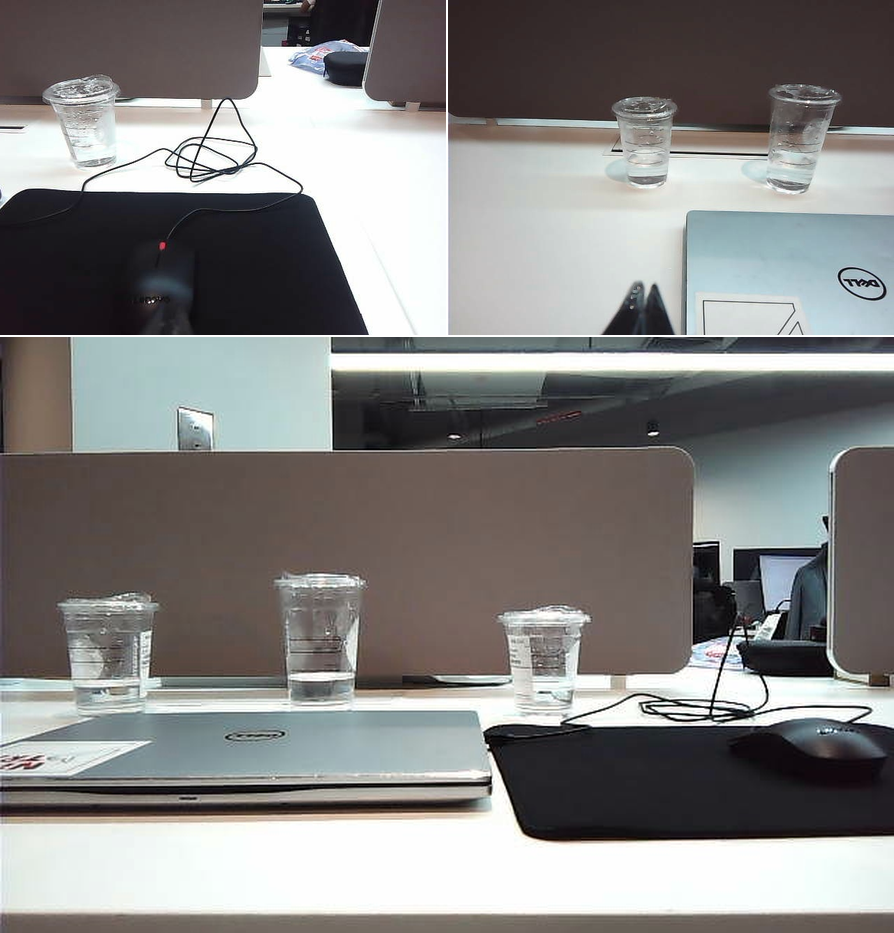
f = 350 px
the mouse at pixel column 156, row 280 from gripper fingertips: 17.0 centimetres
